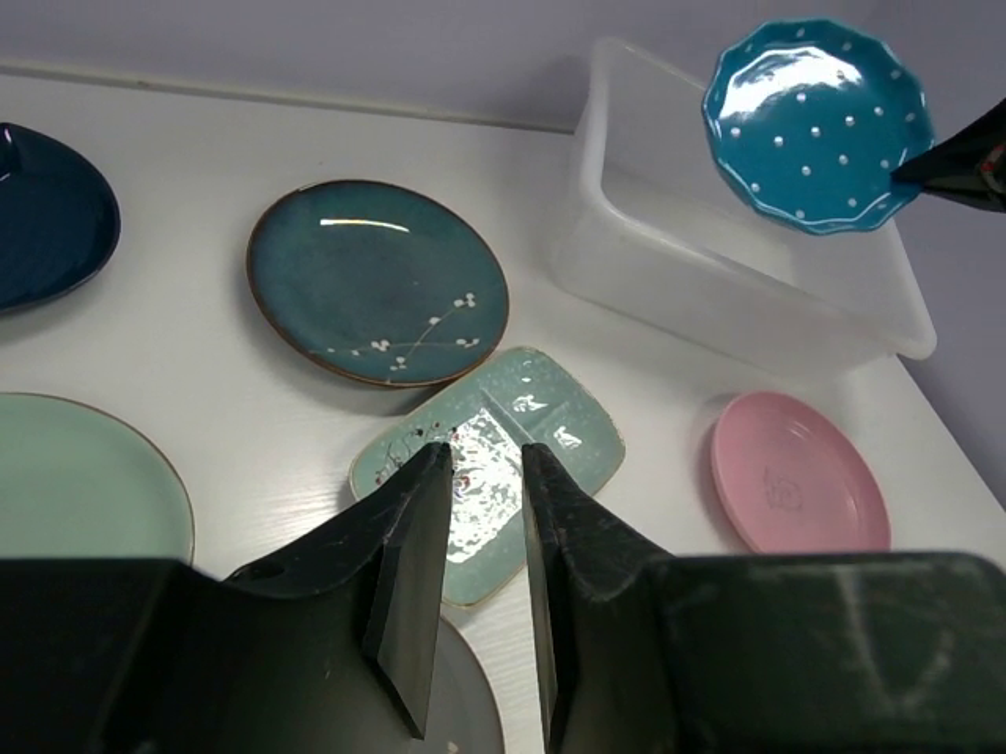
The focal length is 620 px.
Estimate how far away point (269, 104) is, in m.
0.584
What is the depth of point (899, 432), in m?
0.705
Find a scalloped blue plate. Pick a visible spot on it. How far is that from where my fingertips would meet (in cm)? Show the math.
Where the fingertips would meet: at (483, 453), depth ≈ 14.9 cm
Scalloped blue plate: at (811, 109), depth ≈ 51.0 cm
Ahead = object depth - fingertip depth = 51.0 - 14.9 = 36.1 cm
Right of the fingertips ≈ 26.1 cm
Down from the fingertips ≈ -24.8 cm
Total distance = √(ahead² + right² + down²) = √(36.1² + 26.1² + (-24.8)²) = 51.0 cm
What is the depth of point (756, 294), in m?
0.541
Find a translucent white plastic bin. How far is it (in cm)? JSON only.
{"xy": [657, 242], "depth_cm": 50.6}
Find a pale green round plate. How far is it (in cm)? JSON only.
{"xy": [88, 490], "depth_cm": 35.3}
